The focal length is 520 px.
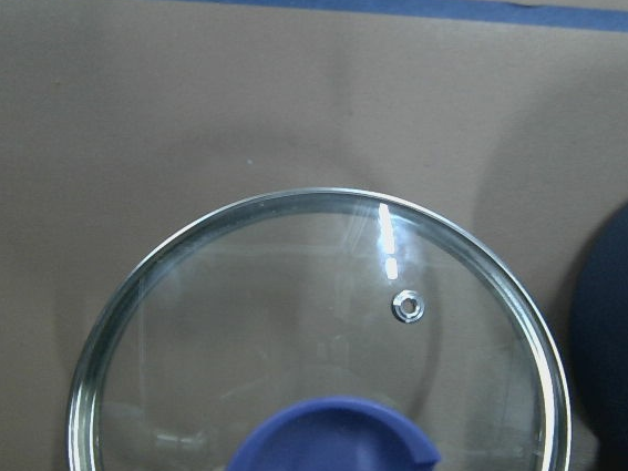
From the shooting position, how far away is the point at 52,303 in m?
0.240

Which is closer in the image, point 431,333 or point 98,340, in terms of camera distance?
point 98,340

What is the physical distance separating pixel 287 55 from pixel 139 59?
2.72 inches

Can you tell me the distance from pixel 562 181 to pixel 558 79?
1.87 inches

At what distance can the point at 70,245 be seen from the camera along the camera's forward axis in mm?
240

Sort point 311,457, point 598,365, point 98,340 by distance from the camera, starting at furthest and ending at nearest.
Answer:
point 598,365 → point 98,340 → point 311,457

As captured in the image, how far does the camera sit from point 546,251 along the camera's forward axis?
247 millimetres

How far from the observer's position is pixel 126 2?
9.36 inches

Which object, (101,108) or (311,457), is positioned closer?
(311,457)

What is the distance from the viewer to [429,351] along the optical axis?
24.7 cm

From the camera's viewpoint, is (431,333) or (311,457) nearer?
(311,457)

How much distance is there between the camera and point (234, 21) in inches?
9.42

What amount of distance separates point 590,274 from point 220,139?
0.597ft

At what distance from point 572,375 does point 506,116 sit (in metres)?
0.127

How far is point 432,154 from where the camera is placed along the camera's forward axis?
244 mm

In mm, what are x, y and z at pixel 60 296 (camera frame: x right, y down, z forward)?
(-120, 29, 240)

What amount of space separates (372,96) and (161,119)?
0.099 meters

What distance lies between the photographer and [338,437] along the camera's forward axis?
14.1 cm

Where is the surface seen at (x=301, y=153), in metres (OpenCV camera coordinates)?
(-0.006, -0.038, 0.242)

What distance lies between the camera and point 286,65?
241 mm

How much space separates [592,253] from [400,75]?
122 millimetres

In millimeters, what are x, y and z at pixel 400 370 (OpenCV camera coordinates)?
(41, 65, 248)

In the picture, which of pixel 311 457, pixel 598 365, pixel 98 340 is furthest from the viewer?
pixel 598 365
